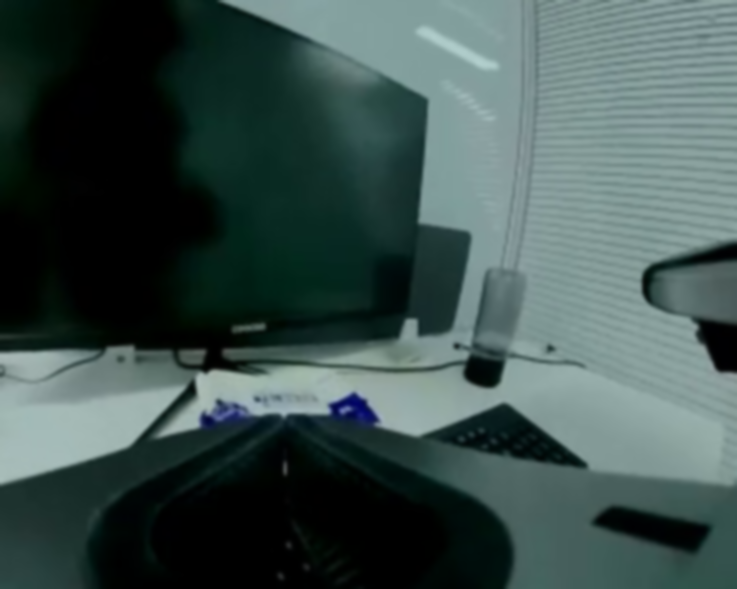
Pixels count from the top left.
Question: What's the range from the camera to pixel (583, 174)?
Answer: 79.3 cm.

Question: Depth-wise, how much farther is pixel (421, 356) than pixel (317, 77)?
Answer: 30.3 cm.

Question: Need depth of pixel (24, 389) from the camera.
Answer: 28.2 cm.

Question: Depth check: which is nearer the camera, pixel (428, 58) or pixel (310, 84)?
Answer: Pixel (310, 84).

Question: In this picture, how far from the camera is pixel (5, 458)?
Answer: 19.7 cm.

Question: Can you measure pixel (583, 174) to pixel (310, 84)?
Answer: 73.8 cm.

